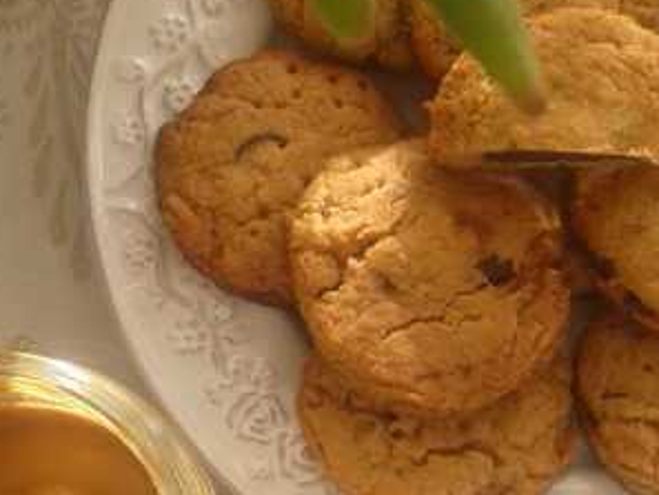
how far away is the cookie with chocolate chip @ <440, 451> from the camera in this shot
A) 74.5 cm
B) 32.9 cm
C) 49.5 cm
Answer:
C) 49.5 cm
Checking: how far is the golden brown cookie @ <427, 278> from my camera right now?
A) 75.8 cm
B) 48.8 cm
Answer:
B) 48.8 cm
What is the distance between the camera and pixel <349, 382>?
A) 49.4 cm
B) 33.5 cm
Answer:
A) 49.4 cm
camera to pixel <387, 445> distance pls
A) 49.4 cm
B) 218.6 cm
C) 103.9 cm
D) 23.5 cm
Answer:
A) 49.4 cm
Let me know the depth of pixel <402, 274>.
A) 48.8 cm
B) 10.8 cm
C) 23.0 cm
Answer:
A) 48.8 cm
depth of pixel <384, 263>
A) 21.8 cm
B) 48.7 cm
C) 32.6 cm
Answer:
B) 48.7 cm
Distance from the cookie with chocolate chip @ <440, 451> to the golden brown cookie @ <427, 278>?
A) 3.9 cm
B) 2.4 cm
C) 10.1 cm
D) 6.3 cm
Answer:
A) 3.9 cm
